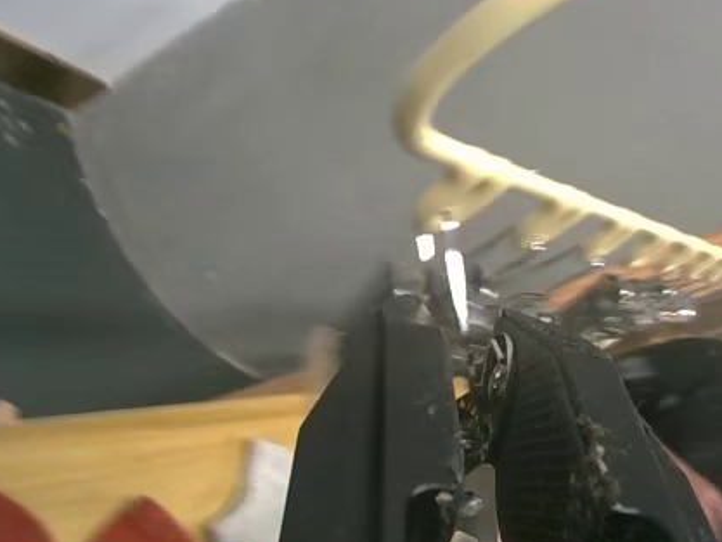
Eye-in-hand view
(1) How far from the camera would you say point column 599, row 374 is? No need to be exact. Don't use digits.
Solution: three inches
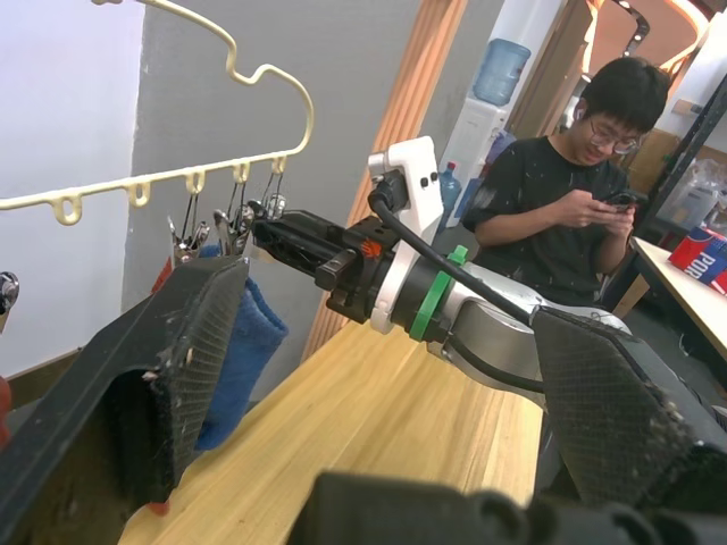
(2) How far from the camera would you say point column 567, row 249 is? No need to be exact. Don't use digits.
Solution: forty-one inches
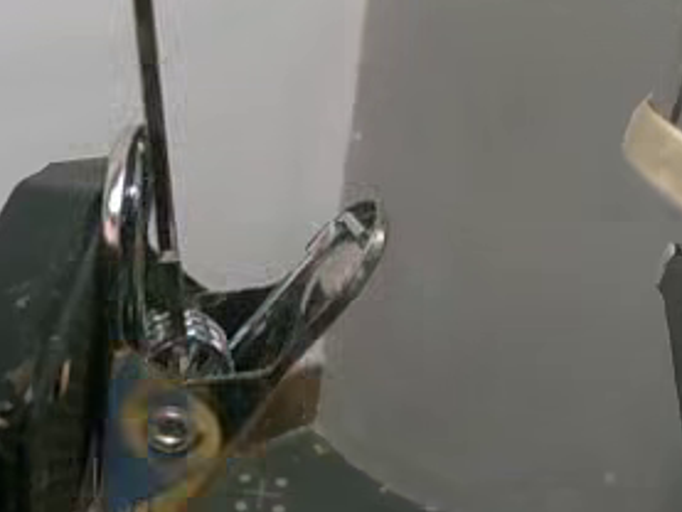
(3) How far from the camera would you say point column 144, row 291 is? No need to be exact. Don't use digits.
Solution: four inches
